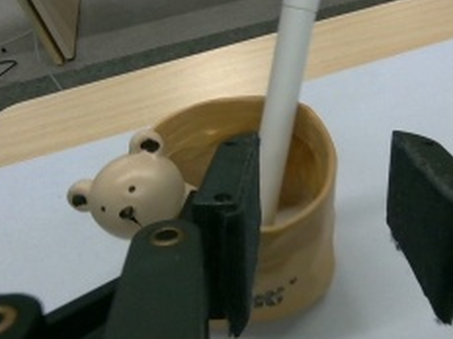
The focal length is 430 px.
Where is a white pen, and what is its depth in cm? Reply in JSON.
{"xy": [291, 49], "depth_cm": 15.9}
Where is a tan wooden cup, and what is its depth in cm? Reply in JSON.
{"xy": [297, 195], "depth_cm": 21.2}
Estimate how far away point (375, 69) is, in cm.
30.2
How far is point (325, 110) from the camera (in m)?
0.28
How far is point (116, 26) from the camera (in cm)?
168.9
